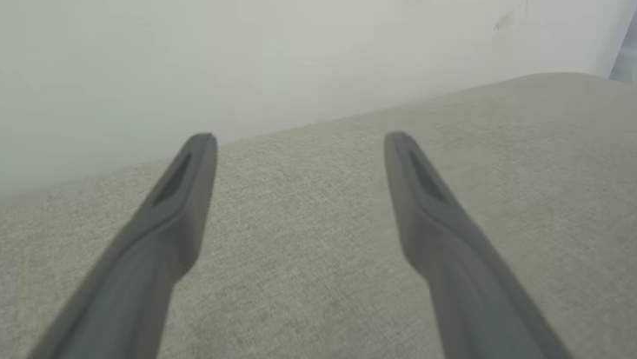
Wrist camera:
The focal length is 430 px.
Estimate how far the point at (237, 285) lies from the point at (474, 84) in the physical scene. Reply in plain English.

The distance of the point at (474, 84) from the point at (237, 285) is about 60.1 centimeters.

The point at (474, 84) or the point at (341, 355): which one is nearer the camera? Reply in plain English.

From the camera's viewpoint, the closer of the point at (474, 84) and the point at (341, 355) is the point at (341, 355).

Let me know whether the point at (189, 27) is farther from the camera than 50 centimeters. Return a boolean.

False

